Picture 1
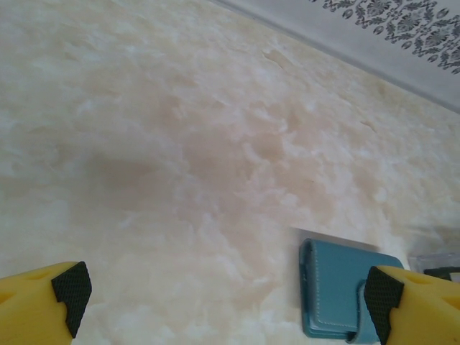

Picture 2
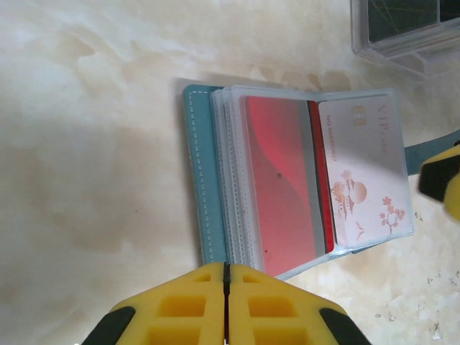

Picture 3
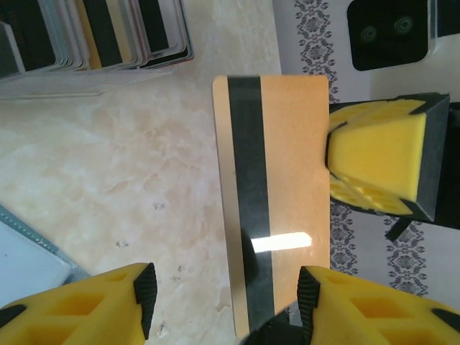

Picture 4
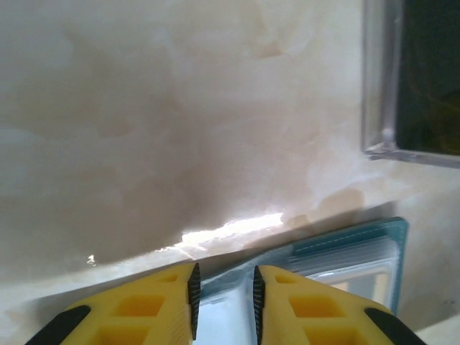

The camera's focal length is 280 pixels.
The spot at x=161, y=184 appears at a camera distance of 0.097 meters.
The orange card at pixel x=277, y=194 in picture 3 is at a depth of 0.100 meters.
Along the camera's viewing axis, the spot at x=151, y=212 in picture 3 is 0.259 meters out.
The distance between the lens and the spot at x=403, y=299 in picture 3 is 0.067 meters.
